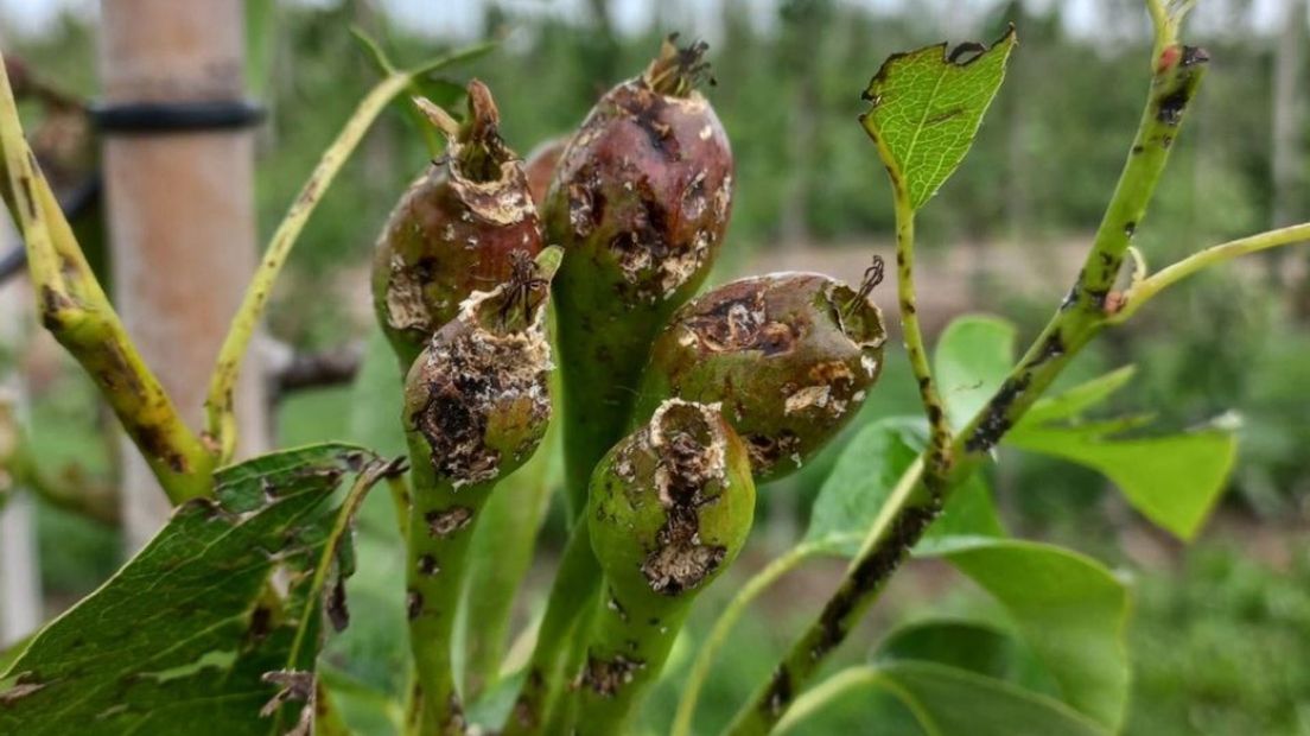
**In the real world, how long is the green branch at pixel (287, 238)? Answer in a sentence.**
Based on the photo, the length of the green branch at pixel (287, 238) is estimated at 4.9cm.

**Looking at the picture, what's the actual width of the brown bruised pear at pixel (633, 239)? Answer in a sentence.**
The real-world width of the brown bruised pear at pixel (633, 239) is close to 1.7cm.

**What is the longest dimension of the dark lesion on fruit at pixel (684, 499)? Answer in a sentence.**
The real-world length of the dark lesion on fruit at pixel (684, 499) comes to approximately 1.6cm.

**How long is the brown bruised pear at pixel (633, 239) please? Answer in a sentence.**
The estimate for the length of the brown bruised pear at pixel (633, 239) is 4.4cm.

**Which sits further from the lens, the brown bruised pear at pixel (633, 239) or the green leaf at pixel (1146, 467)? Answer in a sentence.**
From the camera's viewpoint, the farther of the green leaf at pixel (1146, 467) and the brown bruised pear at pixel (633, 239) is the green leaf.

